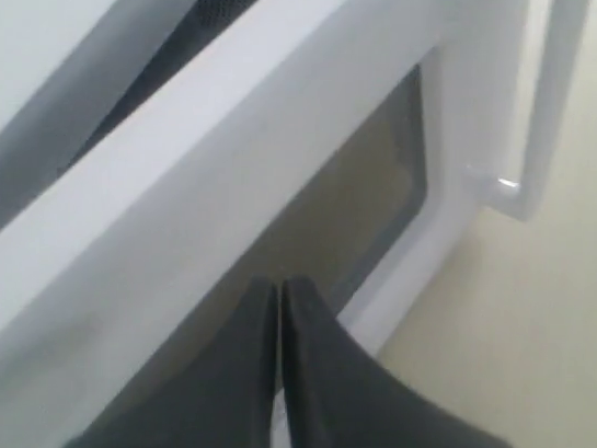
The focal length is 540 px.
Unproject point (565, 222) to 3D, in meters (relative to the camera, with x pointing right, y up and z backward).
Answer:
(0.178, 0.001, -0.369)

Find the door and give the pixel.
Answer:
(208, 145)

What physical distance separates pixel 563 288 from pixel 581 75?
189 mm

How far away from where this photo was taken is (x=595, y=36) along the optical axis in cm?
44.9

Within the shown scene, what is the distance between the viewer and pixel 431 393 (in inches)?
13.14

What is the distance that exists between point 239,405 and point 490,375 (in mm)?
297

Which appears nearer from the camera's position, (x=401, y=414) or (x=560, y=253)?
(x=401, y=414)

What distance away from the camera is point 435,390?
334 millimetres

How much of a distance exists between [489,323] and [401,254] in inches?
4.56

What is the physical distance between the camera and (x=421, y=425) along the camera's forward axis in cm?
6.2

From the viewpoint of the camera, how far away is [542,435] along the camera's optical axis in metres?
0.307

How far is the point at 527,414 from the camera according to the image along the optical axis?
315mm

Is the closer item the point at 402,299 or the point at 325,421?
the point at 325,421

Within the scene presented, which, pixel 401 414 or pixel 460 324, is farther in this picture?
pixel 460 324

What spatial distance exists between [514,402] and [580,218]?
0.435 feet

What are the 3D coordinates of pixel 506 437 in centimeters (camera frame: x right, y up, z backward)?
(11.5, -11.8, -31.1)

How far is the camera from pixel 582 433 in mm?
303

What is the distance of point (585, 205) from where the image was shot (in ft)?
1.222
